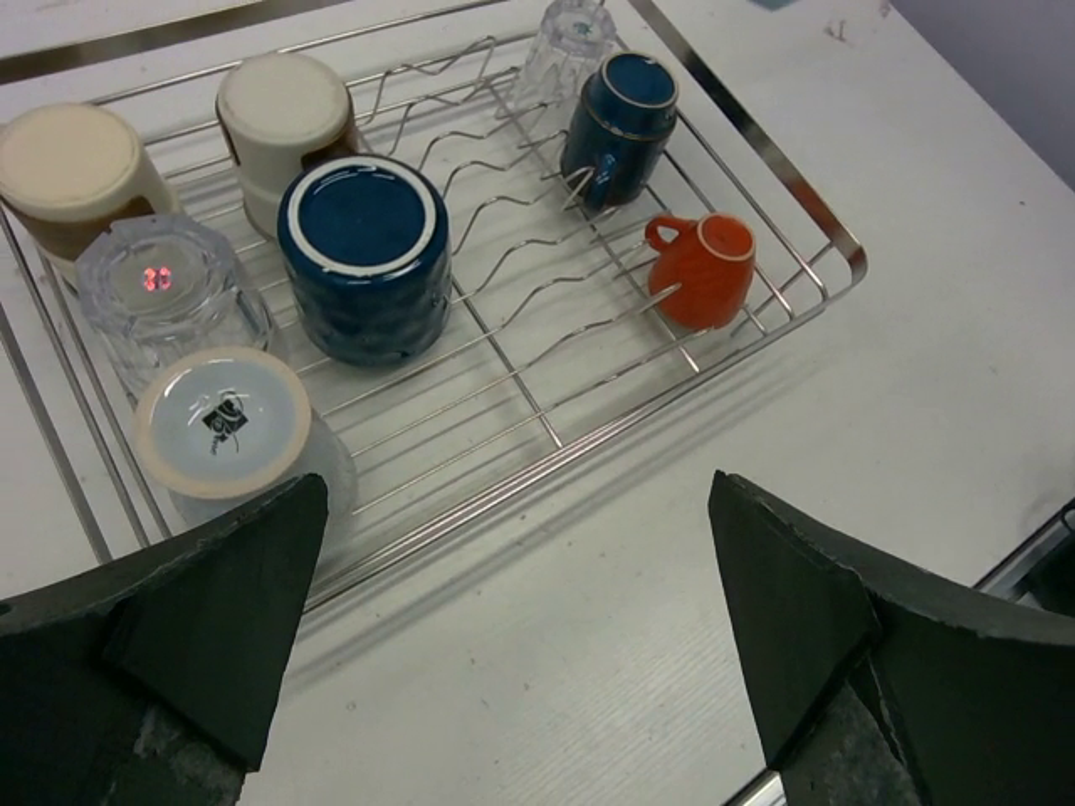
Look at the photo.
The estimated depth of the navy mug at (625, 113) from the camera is 0.393 m.
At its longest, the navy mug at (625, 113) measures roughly 0.099 m.
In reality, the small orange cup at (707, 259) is 0.064 m wide.
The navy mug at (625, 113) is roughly 0.062 m across.
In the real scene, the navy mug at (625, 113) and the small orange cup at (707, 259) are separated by 0.101 m, point to point.
